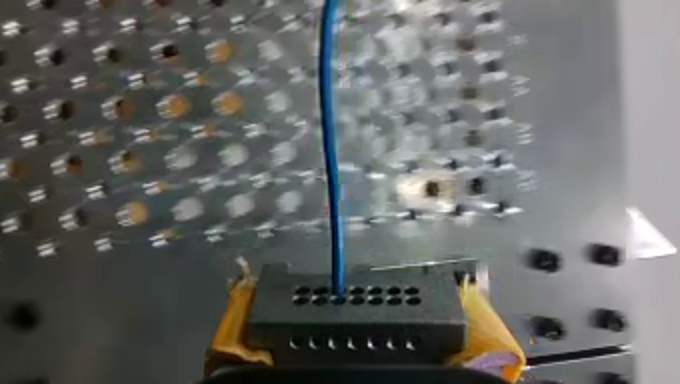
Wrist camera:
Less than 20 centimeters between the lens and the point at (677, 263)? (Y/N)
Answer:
N.
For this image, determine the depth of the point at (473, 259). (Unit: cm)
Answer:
Approximately 25.7 centimeters.
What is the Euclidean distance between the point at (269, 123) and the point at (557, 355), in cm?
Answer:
Approximately 16.3 centimeters.
